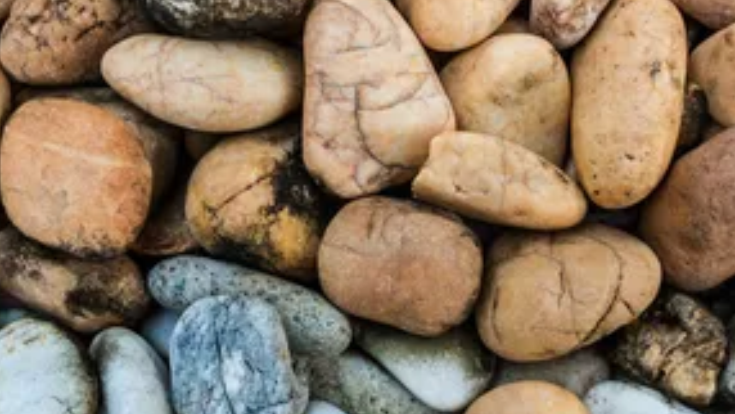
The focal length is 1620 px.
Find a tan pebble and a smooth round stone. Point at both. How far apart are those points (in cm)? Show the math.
Tan pebble: at (628, 99), depth: about 37.0 cm
Smooth round stone: at (255, 284), depth: about 38.6 cm
Gap in the image plane: about 9.5 cm
Depth gap = 38.6 - 37.0 = 1.6 cm
Straight-line distance = sqrt(gap in the image plane^2 + depth gap^2) = sqrt(9.5^2 + 1.6^2) = 9.6 cm
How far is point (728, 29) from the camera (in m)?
0.38
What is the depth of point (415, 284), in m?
0.37
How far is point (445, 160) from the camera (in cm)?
36.7
